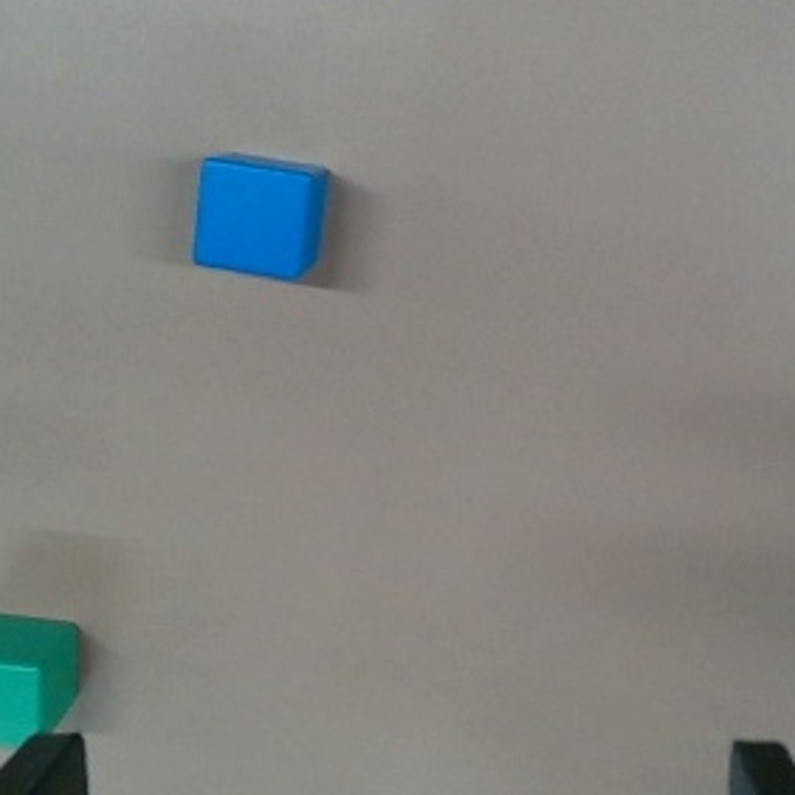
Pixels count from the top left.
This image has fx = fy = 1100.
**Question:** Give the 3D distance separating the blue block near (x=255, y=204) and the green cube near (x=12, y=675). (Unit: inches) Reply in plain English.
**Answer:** From the blue block near (x=255, y=204) to the green cube near (x=12, y=675) it is 10.9 inches.

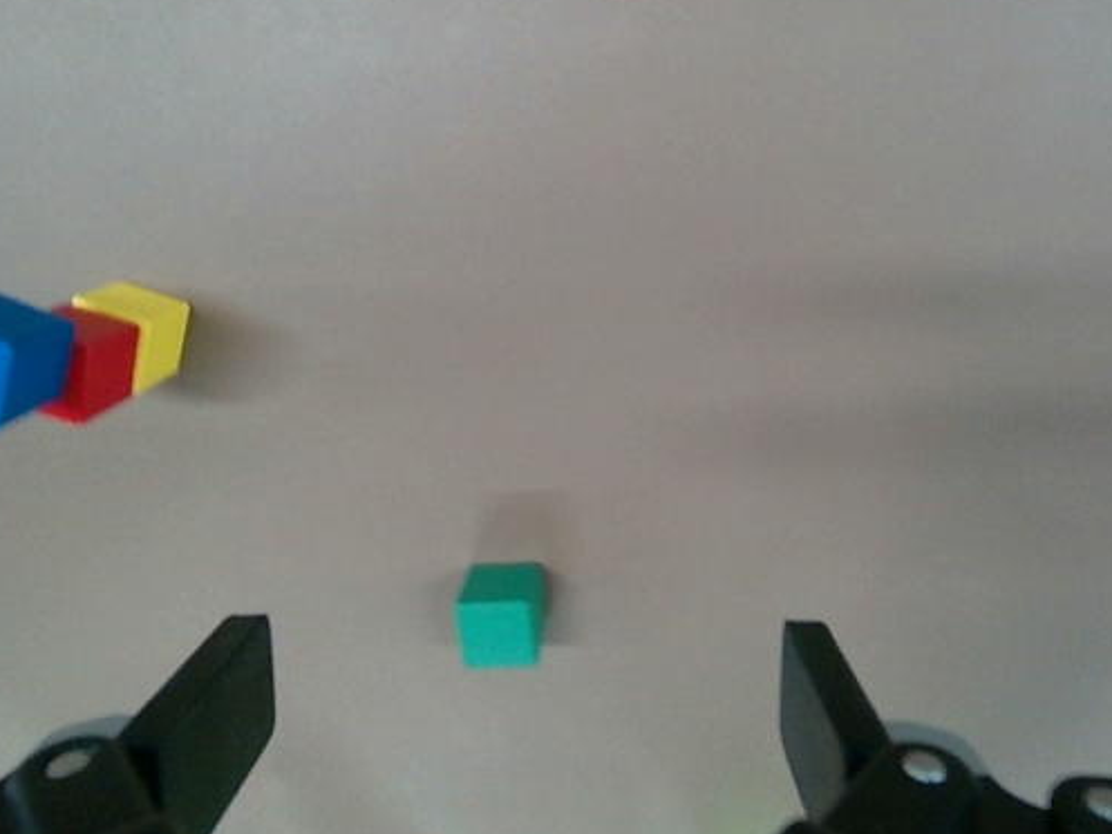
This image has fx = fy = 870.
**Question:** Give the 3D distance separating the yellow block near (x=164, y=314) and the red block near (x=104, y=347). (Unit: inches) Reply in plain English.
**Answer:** From the yellow block near (x=164, y=314) to the red block near (x=104, y=347) it is 2.4 inches.

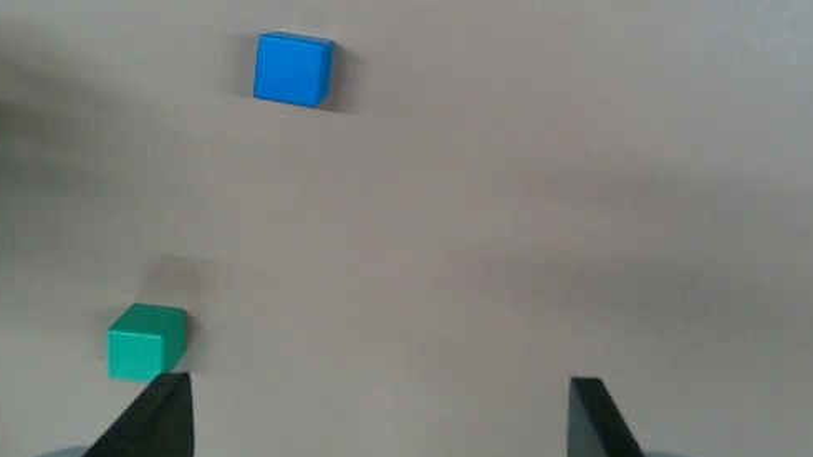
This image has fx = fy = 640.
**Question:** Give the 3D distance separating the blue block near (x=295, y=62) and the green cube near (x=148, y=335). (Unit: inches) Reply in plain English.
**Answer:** From the blue block near (x=295, y=62) to the green cube near (x=148, y=335) it is 10.8 inches.

